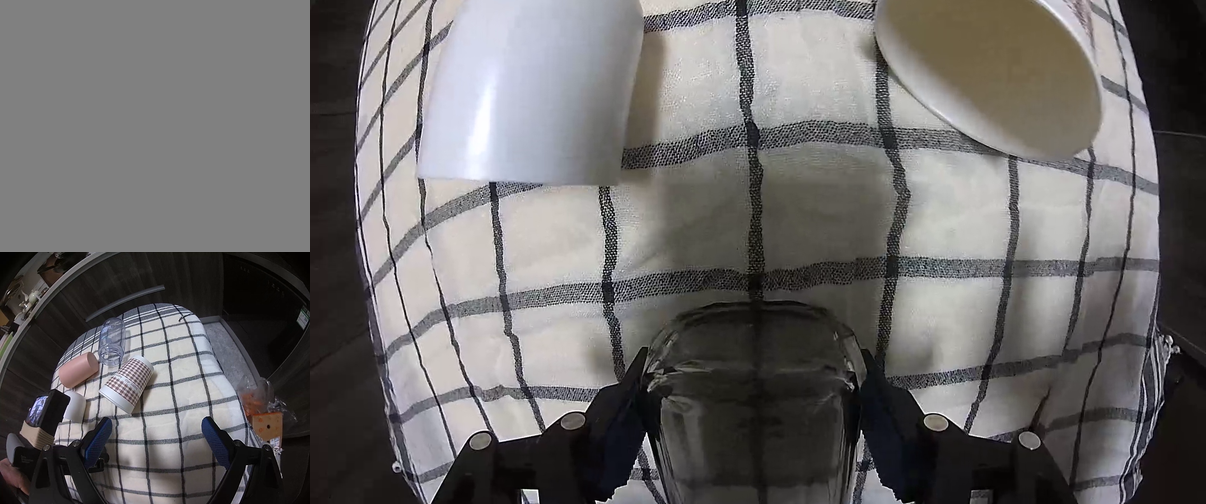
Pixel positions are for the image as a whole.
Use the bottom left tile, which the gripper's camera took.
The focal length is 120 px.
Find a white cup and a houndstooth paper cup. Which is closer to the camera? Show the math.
White cup: at (75, 407), depth ~ 21.2 cm
Houndstooth paper cup: at (127, 384), depth ~ 18.1 cm
Depths: 18.1 < 21.2
Closer to the camera: houndstooth paper cup
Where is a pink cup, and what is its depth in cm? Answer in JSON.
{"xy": [77, 370], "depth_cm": 24.7}
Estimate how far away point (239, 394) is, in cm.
56.2
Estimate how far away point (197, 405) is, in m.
0.192
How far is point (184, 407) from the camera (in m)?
0.198
